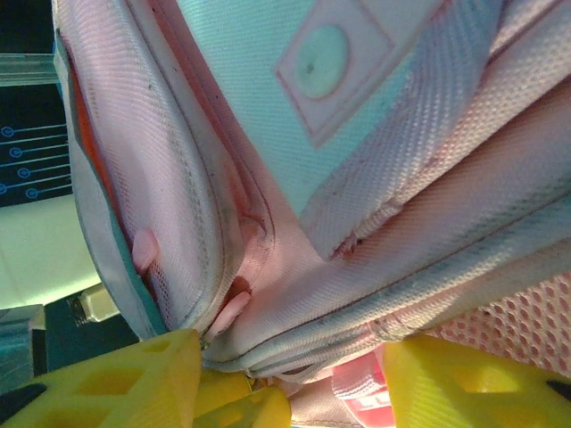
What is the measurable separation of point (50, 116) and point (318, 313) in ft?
2.352

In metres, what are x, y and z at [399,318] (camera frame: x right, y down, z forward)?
(0.026, 0.023, 0.079)

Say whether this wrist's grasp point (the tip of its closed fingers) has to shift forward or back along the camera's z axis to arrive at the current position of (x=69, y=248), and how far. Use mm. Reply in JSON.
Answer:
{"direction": "forward", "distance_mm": 337}

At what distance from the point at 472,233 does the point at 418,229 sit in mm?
10

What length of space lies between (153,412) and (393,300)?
5.2 cm

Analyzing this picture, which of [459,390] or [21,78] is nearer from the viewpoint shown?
[459,390]

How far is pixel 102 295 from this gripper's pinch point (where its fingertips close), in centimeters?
47.8

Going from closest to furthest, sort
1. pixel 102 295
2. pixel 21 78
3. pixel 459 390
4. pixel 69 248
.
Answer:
pixel 459 390 < pixel 69 248 < pixel 102 295 < pixel 21 78

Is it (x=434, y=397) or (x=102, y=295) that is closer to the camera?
(x=434, y=397)

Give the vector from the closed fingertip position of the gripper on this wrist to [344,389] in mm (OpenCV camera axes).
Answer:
(17, 19, 16)

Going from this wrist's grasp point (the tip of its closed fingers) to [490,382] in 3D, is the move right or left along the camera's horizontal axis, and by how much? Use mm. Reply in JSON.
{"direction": "right", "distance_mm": 40}

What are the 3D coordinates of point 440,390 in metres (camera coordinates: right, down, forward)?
(0.027, 0.031, 0.062)

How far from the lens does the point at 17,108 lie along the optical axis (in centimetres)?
59.6

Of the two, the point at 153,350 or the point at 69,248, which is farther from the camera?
the point at 69,248

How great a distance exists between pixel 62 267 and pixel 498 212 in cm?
48.2

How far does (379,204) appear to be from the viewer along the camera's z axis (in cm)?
7.0

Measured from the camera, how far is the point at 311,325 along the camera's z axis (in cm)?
9.3

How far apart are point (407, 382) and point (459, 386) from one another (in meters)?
0.016

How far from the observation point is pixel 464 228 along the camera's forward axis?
6.3 centimetres

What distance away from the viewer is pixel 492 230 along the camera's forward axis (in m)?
0.061

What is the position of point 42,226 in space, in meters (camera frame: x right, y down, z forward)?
(-0.296, 0.011, 0.418)

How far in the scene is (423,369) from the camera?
69mm

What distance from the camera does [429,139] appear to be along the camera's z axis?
0.060m

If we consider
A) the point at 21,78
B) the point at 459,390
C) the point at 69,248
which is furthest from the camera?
the point at 21,78

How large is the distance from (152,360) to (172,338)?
0.011 metres

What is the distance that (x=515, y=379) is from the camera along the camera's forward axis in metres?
0.064

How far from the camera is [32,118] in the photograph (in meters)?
0.607
